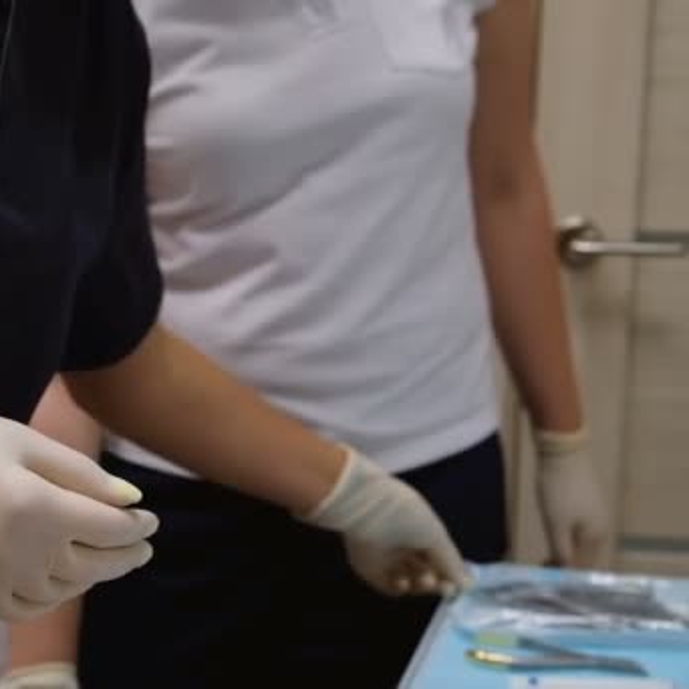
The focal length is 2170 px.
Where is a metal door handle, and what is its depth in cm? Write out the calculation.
Location: (597, 246)
Endpoints: (559, 240), (683, 252)
Span in pixels = sqrt((683 - 559)^2 + (252 - 240)^2) = 125 px
Actual span ≈ 12.2 cm
Depth = focal length * actual span / span in pixels = 2170 * 12.2 / 125 = 211.8 cm
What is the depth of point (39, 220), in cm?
115.9
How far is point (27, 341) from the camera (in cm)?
117.3
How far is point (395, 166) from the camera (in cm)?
155.5
